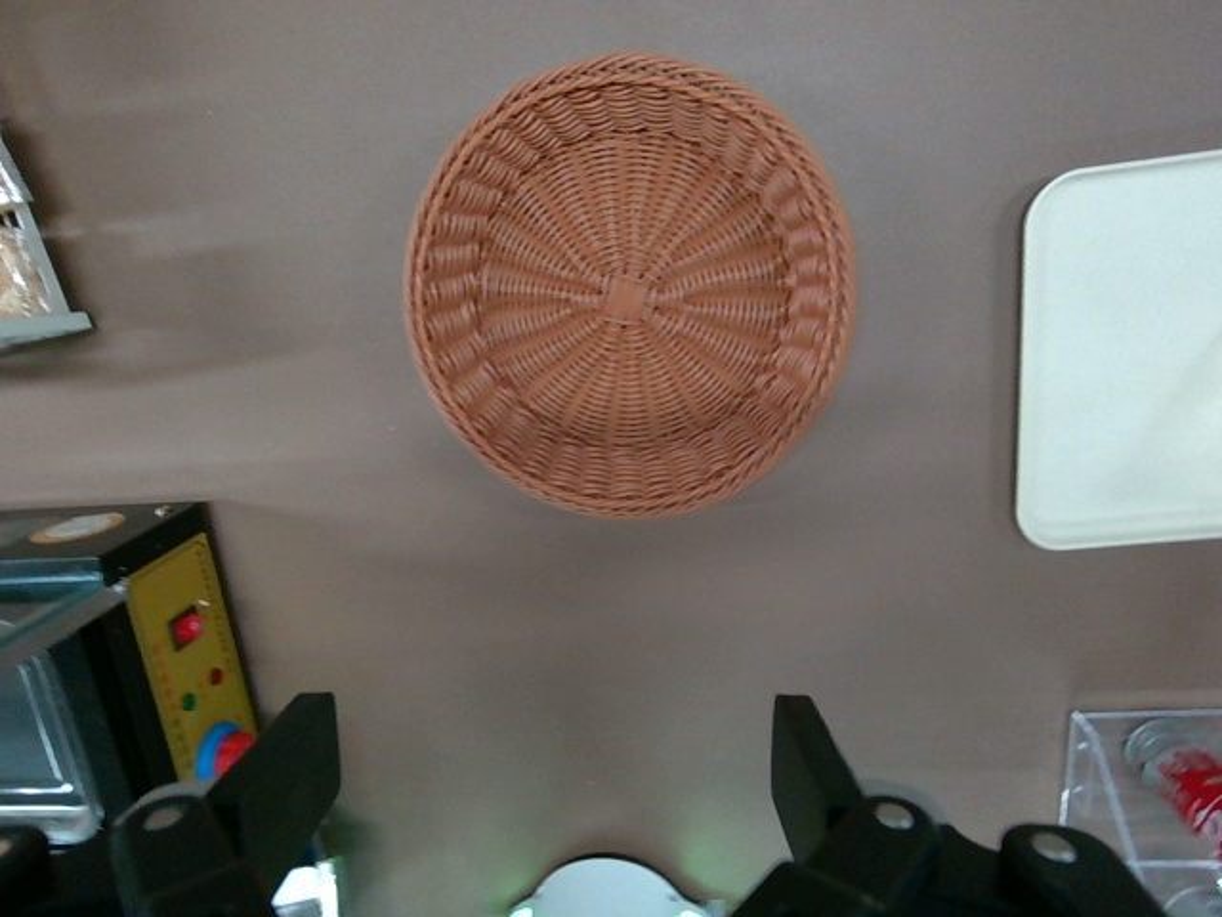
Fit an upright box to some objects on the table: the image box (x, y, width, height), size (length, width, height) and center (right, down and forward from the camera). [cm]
brown wicker basket: [407, 55, 448, 463], [28.1, 28.0, 6.0], [1.4, -10.7, 50.5] cm

